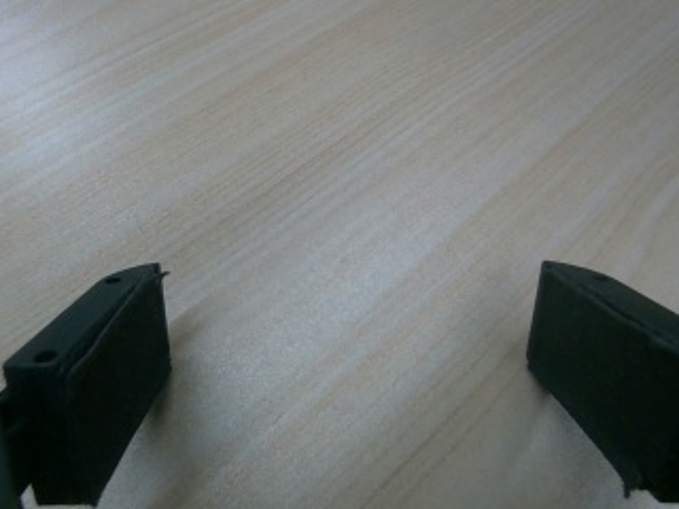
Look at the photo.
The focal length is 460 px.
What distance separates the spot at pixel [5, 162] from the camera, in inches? 4.9 inches.
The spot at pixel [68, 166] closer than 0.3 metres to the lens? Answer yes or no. Yes.
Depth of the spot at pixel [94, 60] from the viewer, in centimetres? 14.7 centimetres.
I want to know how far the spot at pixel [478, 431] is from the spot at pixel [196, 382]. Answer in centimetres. 6.2 centimetres.
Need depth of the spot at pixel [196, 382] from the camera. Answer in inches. 4.0 inches.
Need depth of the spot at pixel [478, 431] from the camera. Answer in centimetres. 10.1 centimetres.
